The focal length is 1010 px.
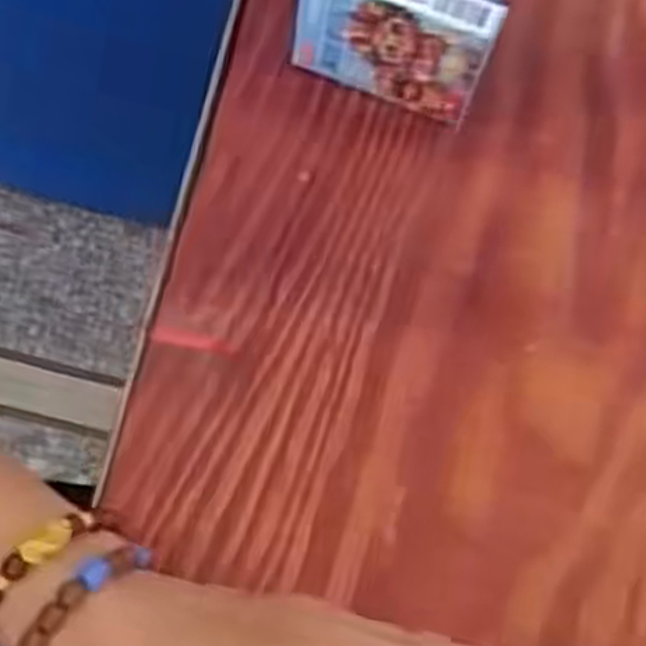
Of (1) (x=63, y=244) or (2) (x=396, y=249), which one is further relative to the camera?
(1) (x=63, y=244)

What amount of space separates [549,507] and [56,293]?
818 mm

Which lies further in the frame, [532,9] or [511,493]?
[532,9]

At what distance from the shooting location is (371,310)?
0.476 m

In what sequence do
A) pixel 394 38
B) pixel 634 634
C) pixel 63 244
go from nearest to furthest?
pixel 634 634, pixel 394 38, pixel 63 244

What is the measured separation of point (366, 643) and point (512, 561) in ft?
0.534

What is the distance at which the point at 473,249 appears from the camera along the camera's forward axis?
0.487 metres

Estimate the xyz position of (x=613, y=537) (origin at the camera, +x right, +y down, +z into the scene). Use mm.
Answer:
(125, 94, 448)

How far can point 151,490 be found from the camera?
0.425m

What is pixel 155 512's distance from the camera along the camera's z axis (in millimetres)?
424

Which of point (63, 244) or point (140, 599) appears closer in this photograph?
point (140, 599)

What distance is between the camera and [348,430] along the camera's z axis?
0.451m

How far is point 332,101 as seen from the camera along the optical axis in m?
0.526

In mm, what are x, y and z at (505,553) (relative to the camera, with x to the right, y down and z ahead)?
(79, 100, 441)

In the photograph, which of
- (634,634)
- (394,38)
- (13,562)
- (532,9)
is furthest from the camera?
(532,9)

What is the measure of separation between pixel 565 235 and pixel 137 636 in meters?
0.301

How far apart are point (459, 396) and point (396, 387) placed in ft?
0.093

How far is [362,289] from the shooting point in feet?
1.576

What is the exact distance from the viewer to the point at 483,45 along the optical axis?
0.469m

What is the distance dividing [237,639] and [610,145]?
1.114 ft

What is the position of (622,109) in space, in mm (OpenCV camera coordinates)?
(150, -107, 532)

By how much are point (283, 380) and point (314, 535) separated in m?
0.071

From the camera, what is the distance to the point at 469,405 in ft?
1.505
